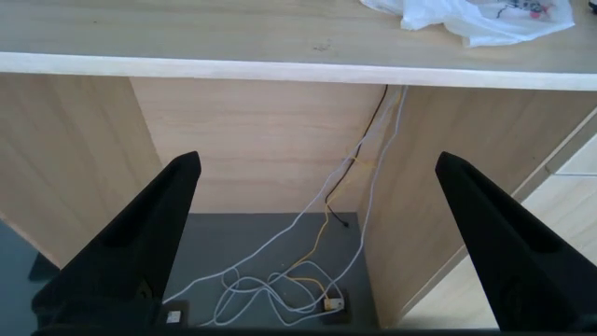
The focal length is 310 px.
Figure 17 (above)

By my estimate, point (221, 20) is 33 centimetres from the camera.
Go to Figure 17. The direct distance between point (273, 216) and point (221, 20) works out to 99 centimetres.
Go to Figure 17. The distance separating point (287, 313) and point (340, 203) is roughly 45 centimetres.
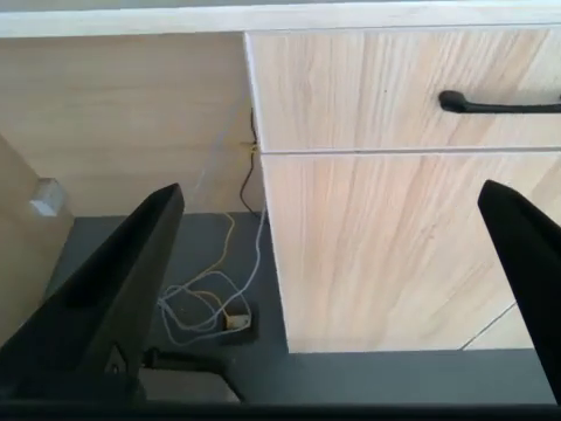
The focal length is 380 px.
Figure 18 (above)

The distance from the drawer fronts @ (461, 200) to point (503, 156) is 9 centimetres.
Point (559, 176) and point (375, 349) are 72 centimetres apart.
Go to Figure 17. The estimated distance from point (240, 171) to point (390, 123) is 51 centimetres.
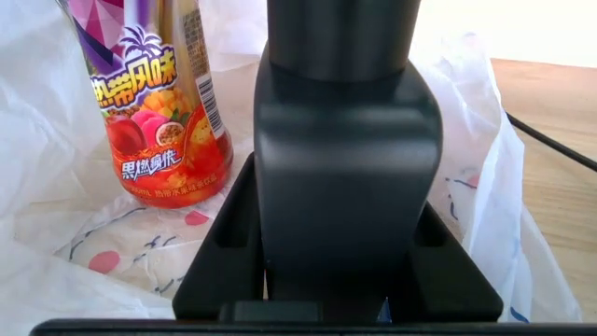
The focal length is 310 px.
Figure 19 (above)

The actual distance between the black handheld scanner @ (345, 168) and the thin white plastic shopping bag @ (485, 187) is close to 10 centimetres.
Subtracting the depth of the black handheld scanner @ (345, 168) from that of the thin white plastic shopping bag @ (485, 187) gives 7 centimetres.
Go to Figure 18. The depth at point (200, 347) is 109 centimetres.
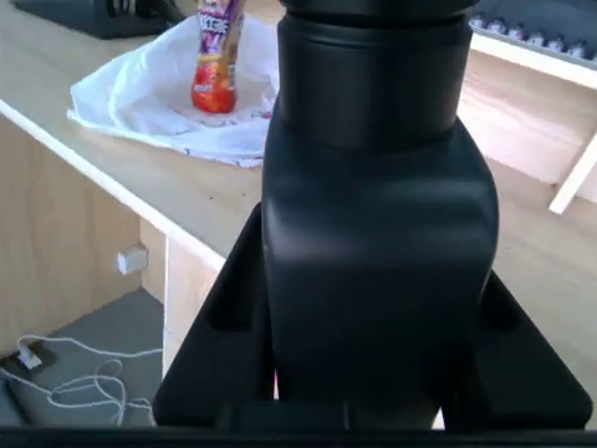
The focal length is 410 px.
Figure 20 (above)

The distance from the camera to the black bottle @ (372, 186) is 6 centimetres.
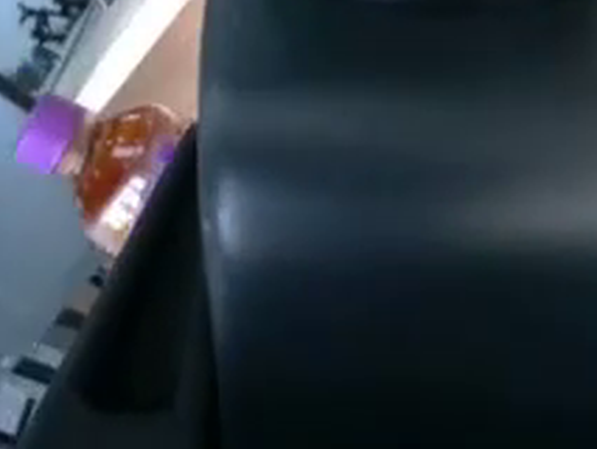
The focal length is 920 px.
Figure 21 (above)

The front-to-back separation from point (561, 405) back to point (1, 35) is 374 centimetres.
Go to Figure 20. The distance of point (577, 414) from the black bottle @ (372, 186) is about 5 centimetres.
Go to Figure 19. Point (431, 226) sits 9 centimetres from the camera.
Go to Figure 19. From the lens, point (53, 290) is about 13 centimetres away.
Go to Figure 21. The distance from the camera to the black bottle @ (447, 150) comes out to 6 centimetres.
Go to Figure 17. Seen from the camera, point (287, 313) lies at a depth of 105 centimetres.
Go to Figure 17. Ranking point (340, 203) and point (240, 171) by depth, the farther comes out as point (340, 203).
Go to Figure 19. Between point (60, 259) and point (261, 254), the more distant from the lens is point (60, 259).
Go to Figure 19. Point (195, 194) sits 17 centimetres from the camera.
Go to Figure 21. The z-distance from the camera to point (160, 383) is 9 centimetres.
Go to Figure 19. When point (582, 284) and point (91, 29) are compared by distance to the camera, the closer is point (91, 29).
